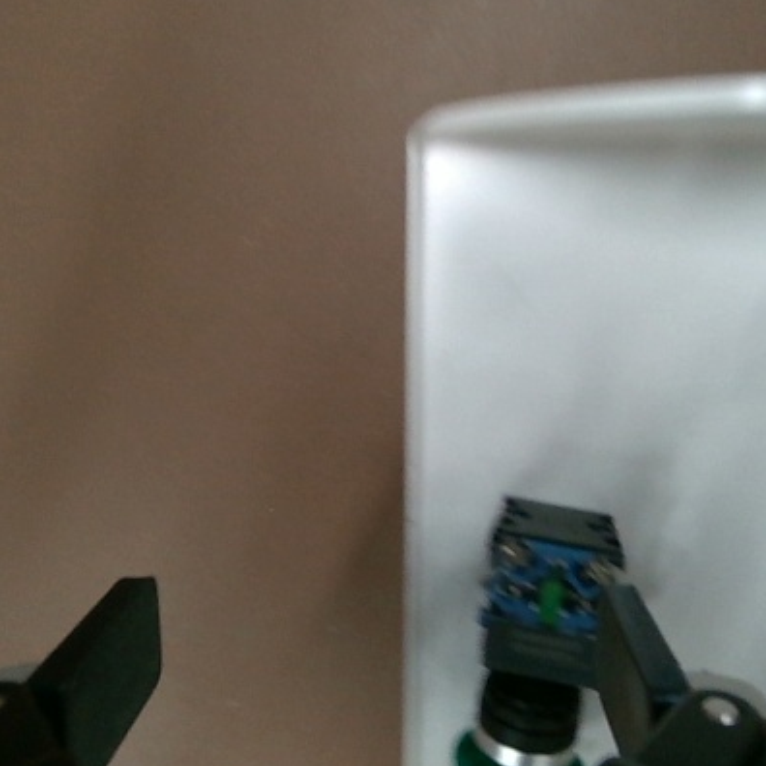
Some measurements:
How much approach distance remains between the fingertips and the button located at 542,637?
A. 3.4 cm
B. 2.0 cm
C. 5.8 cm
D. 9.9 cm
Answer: A
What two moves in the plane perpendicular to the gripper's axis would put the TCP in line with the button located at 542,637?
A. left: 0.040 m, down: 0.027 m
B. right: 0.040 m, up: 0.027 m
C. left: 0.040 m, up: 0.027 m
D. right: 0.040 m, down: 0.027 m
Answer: D
